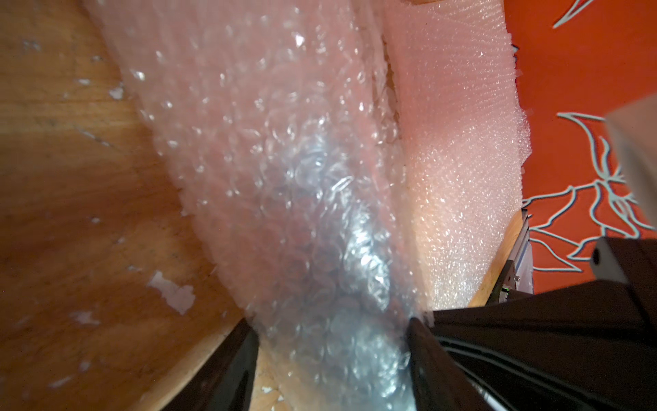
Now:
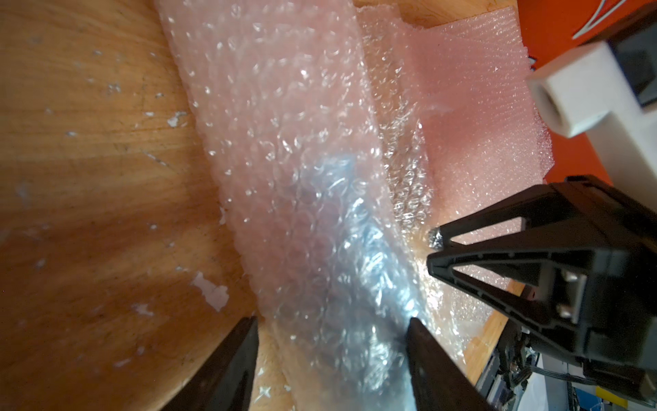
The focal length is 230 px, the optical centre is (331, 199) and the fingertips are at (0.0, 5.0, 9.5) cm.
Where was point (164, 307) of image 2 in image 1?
[113, 314]
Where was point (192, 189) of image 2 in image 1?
[145, 174]
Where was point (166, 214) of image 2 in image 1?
[111, 205]
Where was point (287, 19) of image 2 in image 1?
out of view
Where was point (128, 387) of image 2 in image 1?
[70, 408]
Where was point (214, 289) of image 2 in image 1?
[177, 290]
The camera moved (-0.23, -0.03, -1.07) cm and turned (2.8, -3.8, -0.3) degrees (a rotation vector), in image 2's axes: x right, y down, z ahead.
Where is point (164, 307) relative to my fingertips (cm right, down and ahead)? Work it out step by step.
In image 1: (113, 314)
Lens distortion: small
Without the rotation = (113, 314) rotated by (-2.8, 3.8, 0.3) degrees = (135, 320)
Disparity in x = 135 - 164 = -29 px
Pixels from centre = 135 - 331 = -196 px
Depth = (focal length · move right - pixels from centre · move ahead) / disparity = (230 · (-0.23) - (-196) · (-1.07)) / (-29) = (-52.9 - 209.72) / (-29) = -262.62 / (-29) = 9.1 cm
Right of the camera ≈ -6.6 cm
Down from the camera ≈ 4.0 cm
Offset = (right, down, depth) - fingertips = (-6.6, 4.0, 9.1) - (0.0, 5.0, 9.5) = (-6.6, -1.0, -0.4) cm
Between the fingers? no
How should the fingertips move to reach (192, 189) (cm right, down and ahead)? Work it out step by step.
In image 1: (145, 174)
Lens distortion: small
Without the rotation = (145, 174) rotated by (-2.8, 3.8, 0.3) degrees = (170, 185)
Disparity in x = 170 - 192 = -22 px
Pixels from centre = 170 - 331 = -161 px
Depth = (focal length · move right - pixels from centre · move ahead) / disparity = (230 · (-0.23) - (-161) · (-1.07)) / (-22) = (-52.9 - 172.27) / (-22) = -225.17 / (-22) = 10.2 cm
Right of the camera = (x - centre x) · depth / focal length = (192 - 331) · 10.2 / 230 = -6.2 cm
Down from the camera = (y - centre y) · depth / focal length = (189 - 199) · 10.2 / 230 = -0.4 cm
Offset = (right, down, depth) - fingertips = (-6.2, -0.4, 10.2) - (0.0, 5.0, 9.5) = (-6.2, -5.4, 0.7) cm
Between the fingers? no
